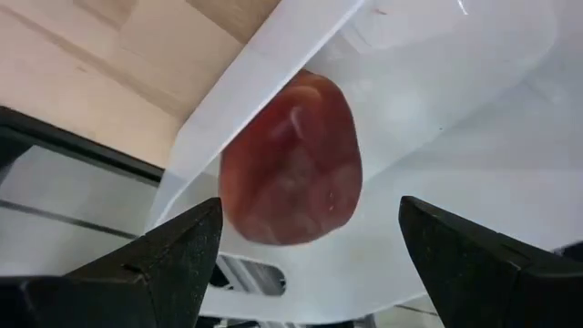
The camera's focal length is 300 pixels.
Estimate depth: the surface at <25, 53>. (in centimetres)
13.9
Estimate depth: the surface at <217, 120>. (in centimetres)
13.3
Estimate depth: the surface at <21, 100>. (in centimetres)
15.7
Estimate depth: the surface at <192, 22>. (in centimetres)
13.5
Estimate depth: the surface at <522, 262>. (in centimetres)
6.3
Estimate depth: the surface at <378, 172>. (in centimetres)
21.9
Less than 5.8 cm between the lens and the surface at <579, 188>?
no
